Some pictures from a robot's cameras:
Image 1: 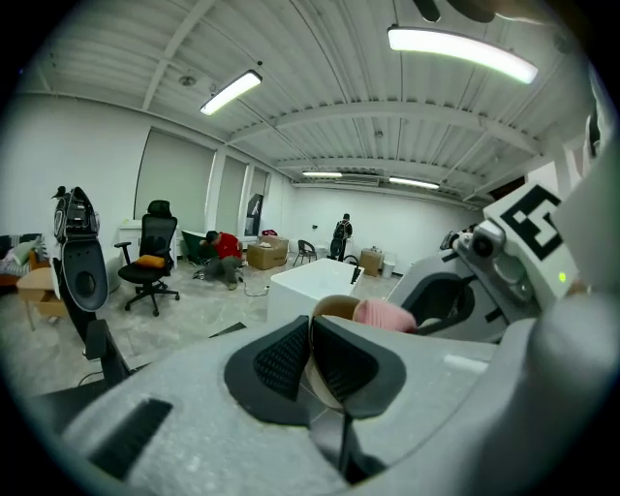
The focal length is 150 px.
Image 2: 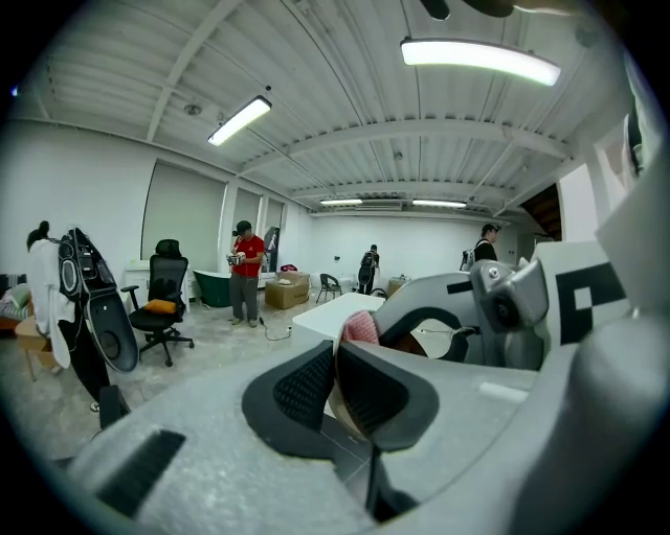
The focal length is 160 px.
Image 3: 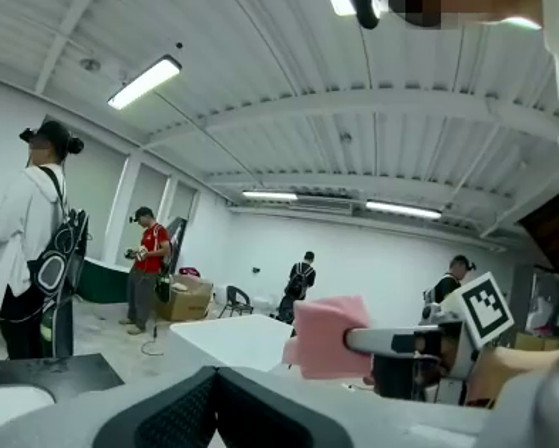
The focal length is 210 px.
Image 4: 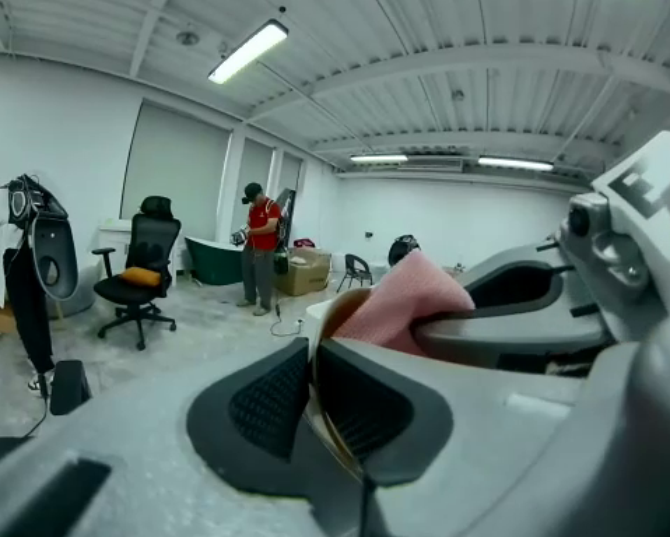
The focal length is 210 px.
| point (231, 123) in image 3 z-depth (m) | 2.5 |
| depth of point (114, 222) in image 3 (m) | 3.0 |
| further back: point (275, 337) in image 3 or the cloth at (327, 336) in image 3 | point (275, 337) in image 3 |
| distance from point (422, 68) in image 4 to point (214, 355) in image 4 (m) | 3.1 |
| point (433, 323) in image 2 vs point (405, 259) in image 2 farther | point (405, 259) in image 2 |
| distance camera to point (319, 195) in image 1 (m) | 5.1 |
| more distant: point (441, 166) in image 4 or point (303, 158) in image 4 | point (303, 158) in image 4 |
